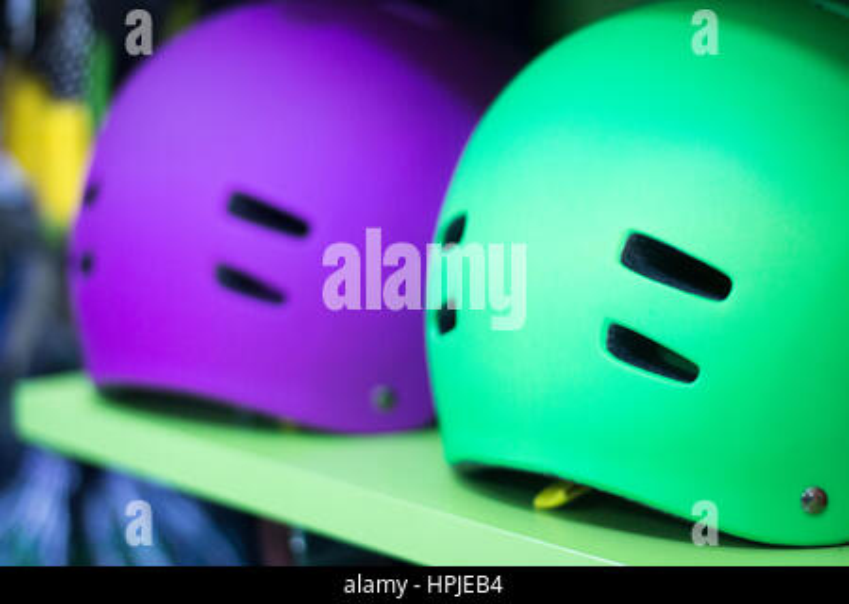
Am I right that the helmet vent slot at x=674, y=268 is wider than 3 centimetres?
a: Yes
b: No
b: No

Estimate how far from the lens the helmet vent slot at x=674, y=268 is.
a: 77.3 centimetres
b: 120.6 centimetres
a: 77.3 centimetres

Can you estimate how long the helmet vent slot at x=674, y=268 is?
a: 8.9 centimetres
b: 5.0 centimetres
b: 5.0 centimetres

